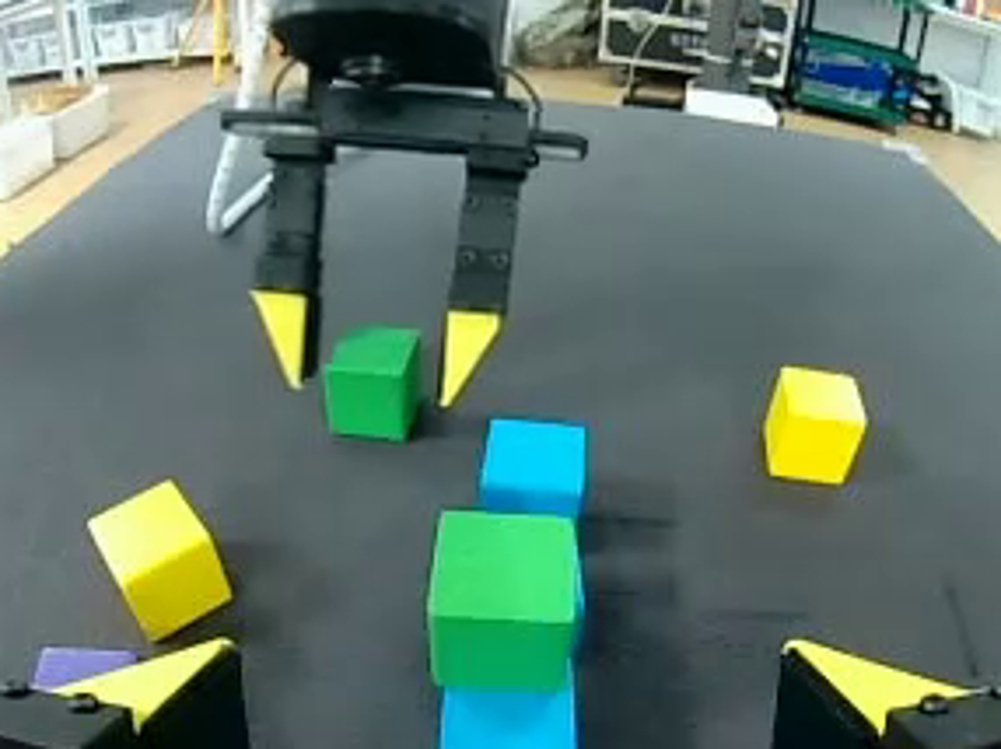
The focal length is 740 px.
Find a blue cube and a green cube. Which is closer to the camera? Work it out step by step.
Blue cube: at (533, 456), depth ~ 22.6 cm
Green cube: at (502, 575), depth ~ 15.2 cm
Comparison: 15.2 < 22.6
Closer to the camera: green cube
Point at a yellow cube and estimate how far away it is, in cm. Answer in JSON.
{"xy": [152, 540], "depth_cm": 18.4}
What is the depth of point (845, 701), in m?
0.083
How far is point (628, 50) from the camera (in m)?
3.467
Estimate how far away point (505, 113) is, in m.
0.245
